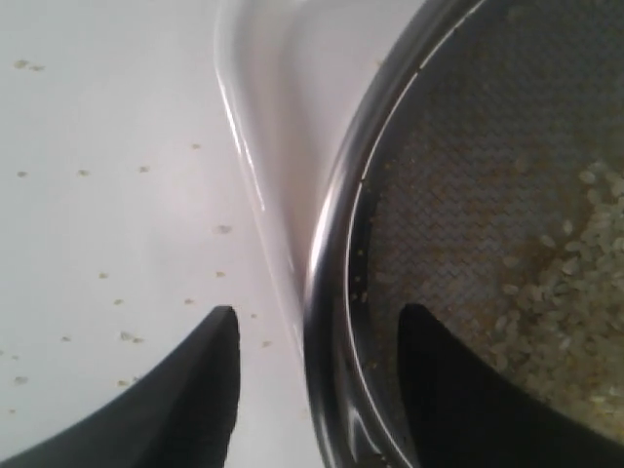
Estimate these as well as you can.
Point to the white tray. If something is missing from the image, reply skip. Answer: (258,107)
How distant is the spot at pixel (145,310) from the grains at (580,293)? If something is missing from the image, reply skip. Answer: They're about 133 mm apart.
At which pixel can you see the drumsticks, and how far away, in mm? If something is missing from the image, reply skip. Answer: skip
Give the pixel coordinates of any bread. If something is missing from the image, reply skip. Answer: skip
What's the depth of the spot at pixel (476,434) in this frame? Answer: Depth: 70 mm.
